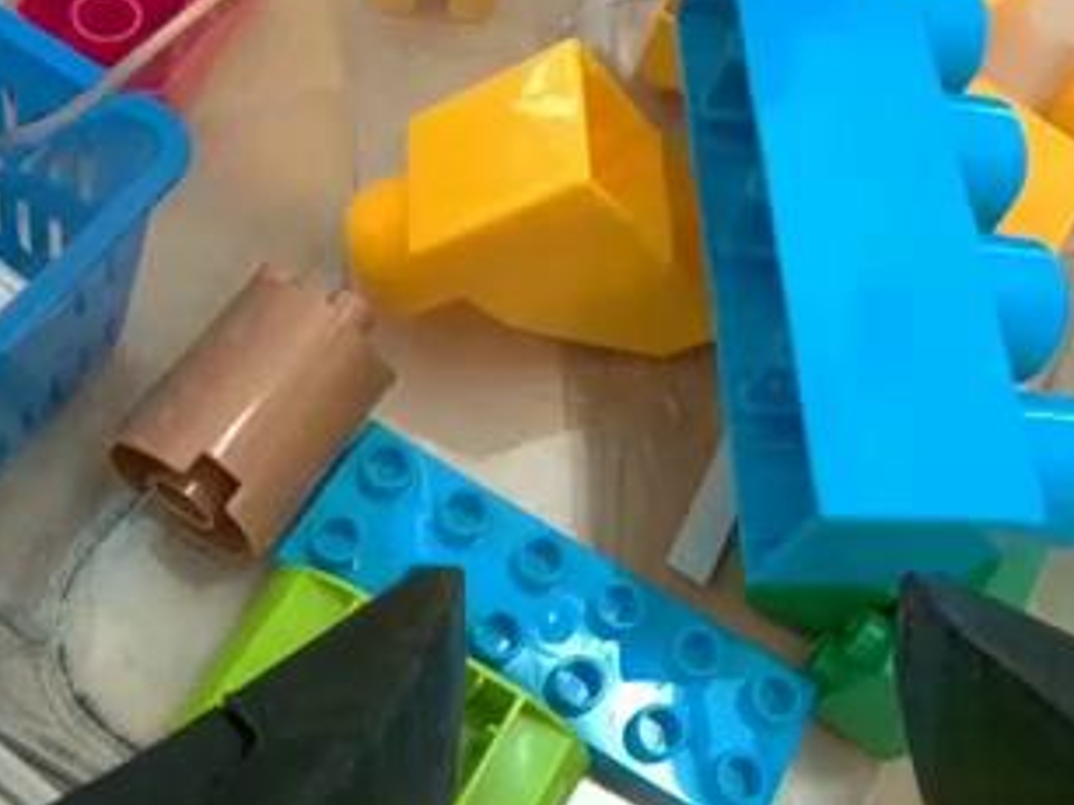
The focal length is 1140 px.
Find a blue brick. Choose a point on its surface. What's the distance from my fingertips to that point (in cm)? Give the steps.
Where the fingertips would meet: at (689, 620), depth ≈ 10.9 cm
Blue brick: at (683, 708), depth ≈ 20.1 cm
Forward = object depth − fingertip depth = 20.1 − 10.9 = 9.2 cm
Right of the fingertips ≈ 0.8 cm
Down from the fingertips ≈ 3.1 cm
Total distance = √(forward² + right² + down²) = √(9.2² + 0.8² + 3.1²) = 9.7 cm
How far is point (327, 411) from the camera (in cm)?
19.4
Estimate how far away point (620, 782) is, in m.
0.21
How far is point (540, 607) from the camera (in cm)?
20.3
